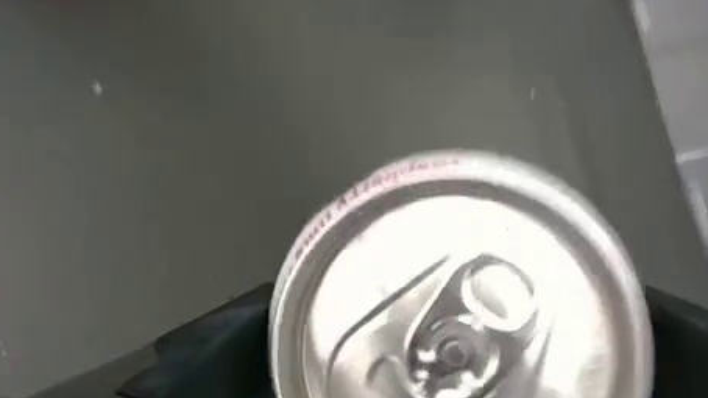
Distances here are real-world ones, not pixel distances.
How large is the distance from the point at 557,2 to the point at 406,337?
171 millimetres

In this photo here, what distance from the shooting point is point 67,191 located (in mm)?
225

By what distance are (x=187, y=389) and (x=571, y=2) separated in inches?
8.01

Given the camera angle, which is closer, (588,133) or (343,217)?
(343,217)

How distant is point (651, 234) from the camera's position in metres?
0.184

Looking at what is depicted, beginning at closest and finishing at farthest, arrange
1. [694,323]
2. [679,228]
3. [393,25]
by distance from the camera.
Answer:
[694,323]
[679,228]
[393,25]

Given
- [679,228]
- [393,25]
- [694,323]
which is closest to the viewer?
[694,323]

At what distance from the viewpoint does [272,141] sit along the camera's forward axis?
214 mm

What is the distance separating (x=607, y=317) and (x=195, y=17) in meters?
0.206

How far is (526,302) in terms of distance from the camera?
89mm

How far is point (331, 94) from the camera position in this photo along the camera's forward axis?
0.697 feet

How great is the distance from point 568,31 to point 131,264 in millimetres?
202

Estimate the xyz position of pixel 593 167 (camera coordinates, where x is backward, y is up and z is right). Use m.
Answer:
(-0.191, 0.012, 0.094)

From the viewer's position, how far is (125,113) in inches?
8.90

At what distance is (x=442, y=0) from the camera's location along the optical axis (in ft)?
0.690

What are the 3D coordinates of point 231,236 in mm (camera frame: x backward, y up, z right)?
(-211, -15, -49)

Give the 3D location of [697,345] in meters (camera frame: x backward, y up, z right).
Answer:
(-0.076, -0.024, 0.056)

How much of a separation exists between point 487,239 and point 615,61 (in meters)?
0.146

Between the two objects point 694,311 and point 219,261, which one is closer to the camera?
point 694,311

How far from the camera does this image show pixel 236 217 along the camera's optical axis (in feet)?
0.695

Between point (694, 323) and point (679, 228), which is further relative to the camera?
point (679, 228)

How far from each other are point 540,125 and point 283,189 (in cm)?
10.7

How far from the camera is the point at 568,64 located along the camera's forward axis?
19.8 centimetres
